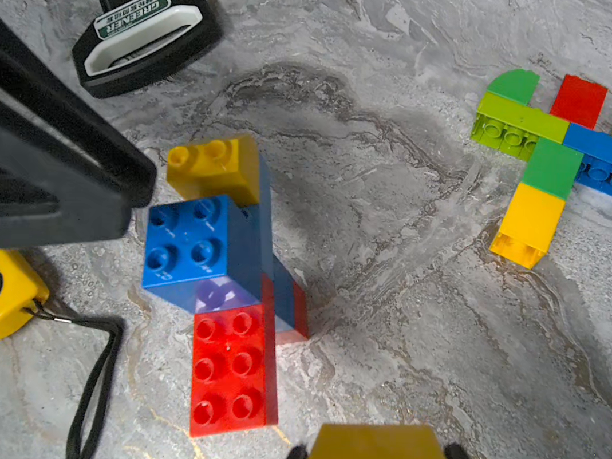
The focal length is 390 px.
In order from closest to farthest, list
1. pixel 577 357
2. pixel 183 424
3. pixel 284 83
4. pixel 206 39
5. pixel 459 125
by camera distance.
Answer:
pixel 577 357 < pixel 183 424 < pixel 459 125 < pixel 284 83 < pixel 206 39

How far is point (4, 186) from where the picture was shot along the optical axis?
0.143 metres

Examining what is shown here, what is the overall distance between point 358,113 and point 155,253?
0.224 meters

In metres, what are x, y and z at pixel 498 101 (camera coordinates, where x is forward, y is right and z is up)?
(0.266, 0.142, 0.088)

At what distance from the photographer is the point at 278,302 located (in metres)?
0.208

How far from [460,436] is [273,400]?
127 mm

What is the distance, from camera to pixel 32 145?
109 millimetres

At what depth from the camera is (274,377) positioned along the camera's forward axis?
17.9 centimetres

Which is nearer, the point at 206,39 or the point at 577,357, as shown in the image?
the point at 577,357

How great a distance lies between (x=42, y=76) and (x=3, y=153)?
0.031 meters

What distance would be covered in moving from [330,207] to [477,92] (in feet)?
0.513

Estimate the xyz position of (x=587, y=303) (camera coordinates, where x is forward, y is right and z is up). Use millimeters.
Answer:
(228, 190, -46)

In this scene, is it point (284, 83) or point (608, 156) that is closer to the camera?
point (608, 156)

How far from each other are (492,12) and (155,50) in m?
0.304

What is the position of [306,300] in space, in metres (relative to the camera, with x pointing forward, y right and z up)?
(0.276, 0.002, -0.048)

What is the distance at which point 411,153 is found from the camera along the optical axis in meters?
0.303

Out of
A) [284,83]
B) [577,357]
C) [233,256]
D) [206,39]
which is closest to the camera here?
[233,256]

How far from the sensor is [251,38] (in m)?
0.388

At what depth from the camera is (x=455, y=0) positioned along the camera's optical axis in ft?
1.166

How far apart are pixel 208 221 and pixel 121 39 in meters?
0.312

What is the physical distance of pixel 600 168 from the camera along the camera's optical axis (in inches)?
9.37

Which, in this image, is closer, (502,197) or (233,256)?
(233,256)

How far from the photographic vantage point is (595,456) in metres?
0.195
